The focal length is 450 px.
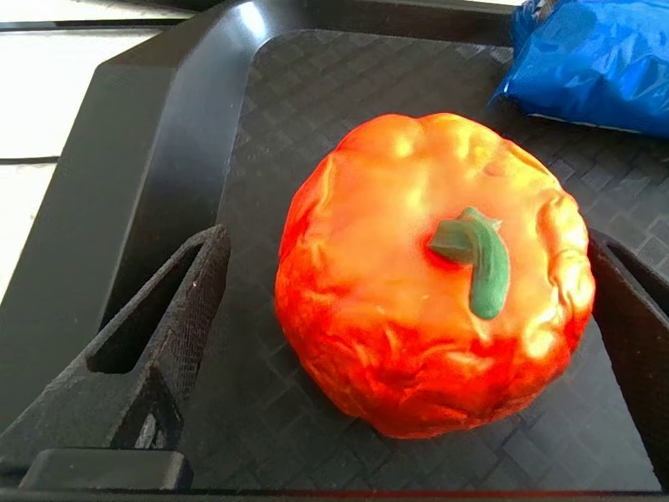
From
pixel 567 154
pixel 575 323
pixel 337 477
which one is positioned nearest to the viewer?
pixel 575 323

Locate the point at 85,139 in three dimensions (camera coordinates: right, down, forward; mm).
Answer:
(-75, -34, 142)

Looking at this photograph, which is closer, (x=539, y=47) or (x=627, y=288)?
(x=627, y=288)

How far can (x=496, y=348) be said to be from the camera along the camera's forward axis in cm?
8.0

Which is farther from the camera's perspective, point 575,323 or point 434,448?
point 434,448

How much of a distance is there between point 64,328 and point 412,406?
0.09 meters

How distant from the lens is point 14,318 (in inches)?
4.70

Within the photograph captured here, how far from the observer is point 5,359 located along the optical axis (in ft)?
0.38

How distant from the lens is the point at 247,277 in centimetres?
14.9

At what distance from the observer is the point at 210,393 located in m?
0.13

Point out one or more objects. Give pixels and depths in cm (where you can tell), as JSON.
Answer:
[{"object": "blue packet", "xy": [656, 69], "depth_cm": 14.2}, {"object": "orange-red pepper-like fruit", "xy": [433, 279]}, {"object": "black tray", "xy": [148, 140], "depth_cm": 14.1}]

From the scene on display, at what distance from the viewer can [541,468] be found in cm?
12.4

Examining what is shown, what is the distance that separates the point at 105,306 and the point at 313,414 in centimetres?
6.3

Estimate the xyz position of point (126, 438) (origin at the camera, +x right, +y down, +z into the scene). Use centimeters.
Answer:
(-3.1, 2.8, 6.9)

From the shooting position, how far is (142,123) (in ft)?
0.47

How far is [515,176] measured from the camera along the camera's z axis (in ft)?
0.29

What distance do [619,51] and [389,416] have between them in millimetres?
140
